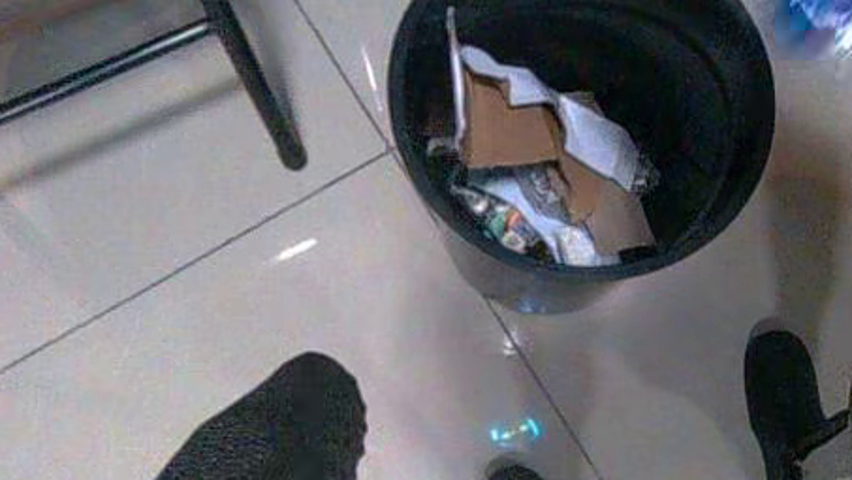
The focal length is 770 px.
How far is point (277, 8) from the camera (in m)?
0.71
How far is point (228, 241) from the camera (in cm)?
68.1
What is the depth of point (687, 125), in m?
0.63
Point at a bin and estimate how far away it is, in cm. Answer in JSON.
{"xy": [585, 0], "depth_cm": 59.3}
